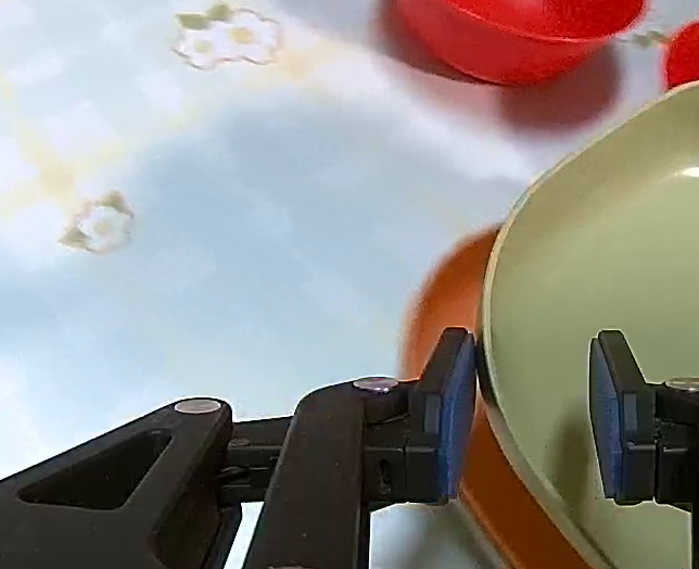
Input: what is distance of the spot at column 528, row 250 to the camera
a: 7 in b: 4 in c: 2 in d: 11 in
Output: a: 7 in
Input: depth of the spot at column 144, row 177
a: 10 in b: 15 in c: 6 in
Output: a: 10 in
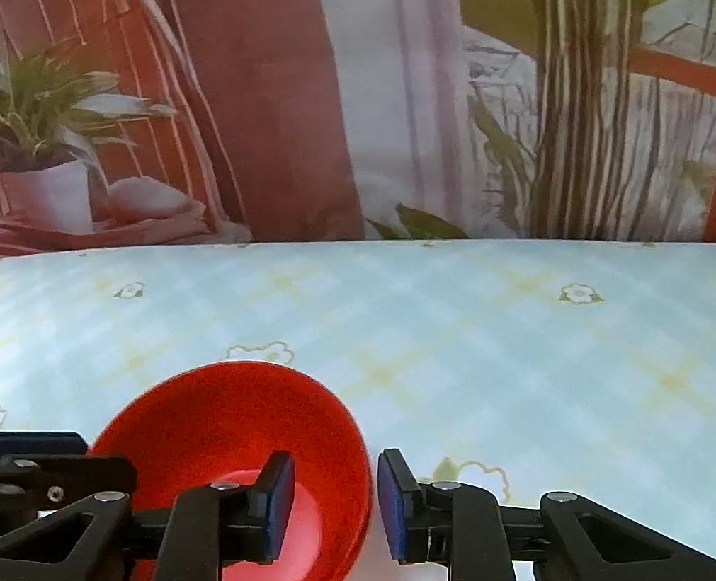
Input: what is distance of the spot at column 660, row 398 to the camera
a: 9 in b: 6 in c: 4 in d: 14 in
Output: a: 9 in
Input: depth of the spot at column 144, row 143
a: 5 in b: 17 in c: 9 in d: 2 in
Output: b: 17 in
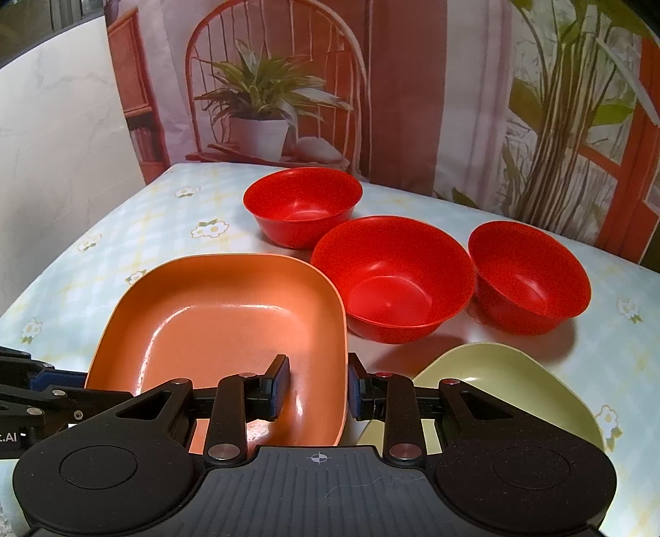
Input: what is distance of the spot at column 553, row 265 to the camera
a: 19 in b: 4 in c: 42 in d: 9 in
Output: d: 9 in
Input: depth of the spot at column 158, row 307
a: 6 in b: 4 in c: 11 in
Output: a: 6 in
